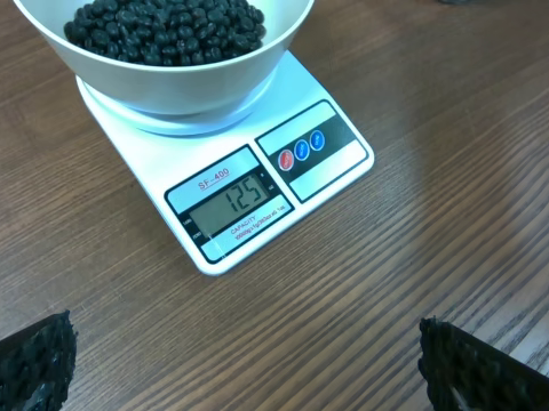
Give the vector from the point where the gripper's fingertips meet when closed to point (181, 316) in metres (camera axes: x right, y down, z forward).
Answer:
(-0.053, 0.035, 0.133)

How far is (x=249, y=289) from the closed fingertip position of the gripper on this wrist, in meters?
0.149

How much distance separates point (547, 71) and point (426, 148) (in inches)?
6.71

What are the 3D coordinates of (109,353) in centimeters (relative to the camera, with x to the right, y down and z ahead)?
(-9.8, 8.8, 21.4)

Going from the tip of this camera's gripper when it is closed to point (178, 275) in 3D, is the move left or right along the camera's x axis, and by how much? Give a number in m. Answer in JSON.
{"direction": "left", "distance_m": 0.056}

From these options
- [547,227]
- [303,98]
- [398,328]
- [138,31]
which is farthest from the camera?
[547,227]

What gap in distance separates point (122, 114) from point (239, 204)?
9.3cm

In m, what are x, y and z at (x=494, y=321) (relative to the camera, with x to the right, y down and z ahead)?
(0.153, 0.081, 0.263)

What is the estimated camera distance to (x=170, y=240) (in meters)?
0.244

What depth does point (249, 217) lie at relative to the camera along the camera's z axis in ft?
0.787

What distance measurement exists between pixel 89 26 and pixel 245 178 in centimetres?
13.8

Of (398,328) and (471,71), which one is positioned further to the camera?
(471,71)

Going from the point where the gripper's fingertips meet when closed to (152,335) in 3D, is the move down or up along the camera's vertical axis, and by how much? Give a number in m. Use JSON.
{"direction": "down", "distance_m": 0.045}

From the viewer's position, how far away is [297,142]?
263mm

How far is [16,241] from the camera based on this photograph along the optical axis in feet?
0.744

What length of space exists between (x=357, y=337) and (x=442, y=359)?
0.523 feet

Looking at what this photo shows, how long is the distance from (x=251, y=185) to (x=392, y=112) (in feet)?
0.487

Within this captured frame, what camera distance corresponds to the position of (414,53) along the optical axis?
1.131 feet

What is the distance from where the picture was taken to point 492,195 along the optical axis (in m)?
0.301

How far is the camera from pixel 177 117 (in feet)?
0.738

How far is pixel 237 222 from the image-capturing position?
9.33 inches

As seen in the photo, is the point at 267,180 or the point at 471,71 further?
the point at 471,71

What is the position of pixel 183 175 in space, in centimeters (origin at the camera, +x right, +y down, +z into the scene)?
(-5.9, -2.0, 23.7)

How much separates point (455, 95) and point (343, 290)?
208 mm

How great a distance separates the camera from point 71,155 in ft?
0.832

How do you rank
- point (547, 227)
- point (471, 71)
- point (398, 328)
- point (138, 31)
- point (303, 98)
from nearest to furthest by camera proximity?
point (138, 31) < point (398, 328) < point (303, 98) < point (547, 227) < point (471, 71)
